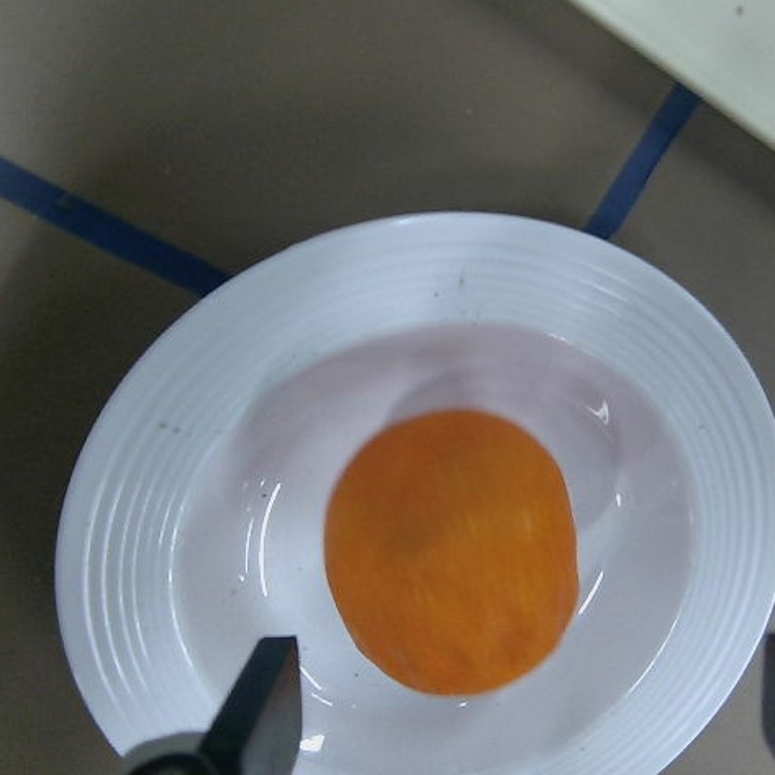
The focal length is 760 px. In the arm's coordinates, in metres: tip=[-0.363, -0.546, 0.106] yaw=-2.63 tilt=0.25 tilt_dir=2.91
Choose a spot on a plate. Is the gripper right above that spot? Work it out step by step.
Plate: at (379, 323)
Going straight down, the gripper lands at: (461, 511)
Gap right in the image: about -0.021 m
Gap up in the image: about 0.058 m
Image right, in the arm's axes = (cos(yaw), sin(yaw)) = (cos(-2.63), sin(-2.63)) = (-0.872, -0.490)
Image up, in the arm's axes = (-sin(yaw), cos(yaw)) = (0.490, -0.872)
Move = gap right * image right + gap up * image up = -0.021 * (-0.872, -0.490) + 0.058 * (0.490, -0.872) = (0.047, -0.040) m
Target = tip + move = (-0.363, -0.546) + (0.047, -0.040) = (-0.316, -0.586) m
Length of the move = sqrt(0.047^2 + (-0.040)^2) = 0.062 m
Lined up (within 0.02 m)? 0.062 >= 0.02, so no
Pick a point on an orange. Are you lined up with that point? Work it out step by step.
Orange: at (451, 538)
Going straight down, the gripper lands at: (461, 511)
Gap right in the image: about -0.003 m
Gap up in the image: about -0.007 m
Image right, in the arm's axes = (cos(yaw), sin(yaw)) = (cos(-2.63), sin(-2.63)) = (-0.872, -0.490)
Image up, in the arm's axes = (-sin(yaw), cos(yaw)) = (0.490, -0.872)
Move = gap right * image right + gap up * image up = -0.003 * (-0.872, -0.490) + (-0.007) * (0.490, -0.872) = (-0.001, 0.008) m
Target = tip + move = (-0.363, -0.546) + (-0.001, 0.008) = (-0.364, -0.538) m
Length of the move = sqrt((-0.001)^2 + 0.008^2) = 0.008 m
Lined up (within 0.02 m)? 0.008 < 0.02, so yes
